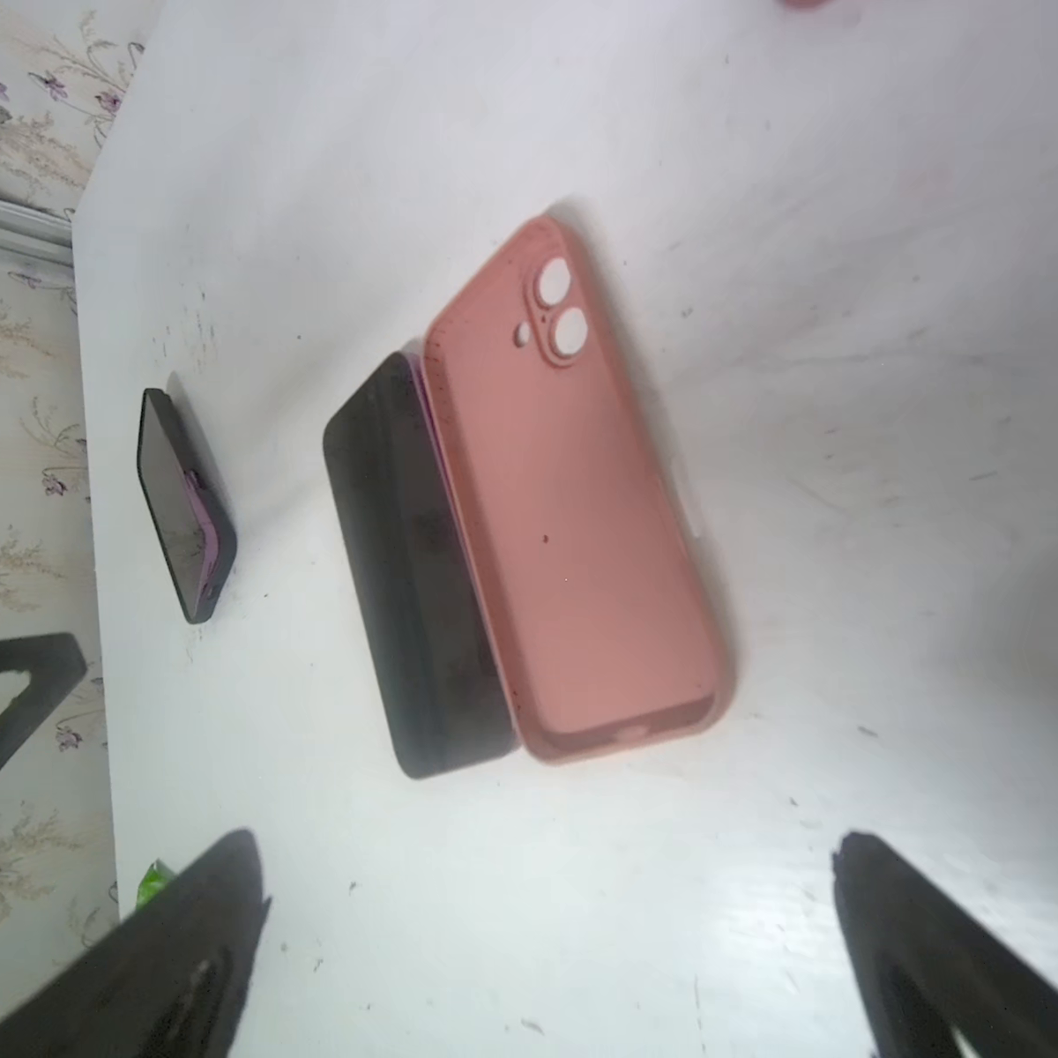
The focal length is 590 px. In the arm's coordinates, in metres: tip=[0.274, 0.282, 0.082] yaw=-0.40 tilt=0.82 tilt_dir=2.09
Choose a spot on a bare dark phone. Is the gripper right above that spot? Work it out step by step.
Bare dark phone: pixel (199, 541)
Where the gripper would land: (736, 735)
Gap right in the image ≈ -0.319 m
Gap up in the image ≈ 0.041 m
Image right, in the arm's axes = (cos(yaw), sin(yaw)) = (cos(-0.40), sin(-0.40)) = (0.921, -0.389)
Image up, in the arm's axes = (-sin(yaw), cos(yaw)) = (0.389, 0.921)
Move = gap right × image right + gap up × image up = -0.319 × (0.921, -0.389) + 0.041 × (0.389, 0.921) = (-0.278, 0.162) m
Goal = tip + move = (0.274, 0.282) + (-0.278, 0.162) = (-0.004, 0.444) m
Distance to move = √((-0.278)² + 0.162²) = 0.322 m
Lined up (within 0.02 m)? 0.322 ≥ 0.02, so no
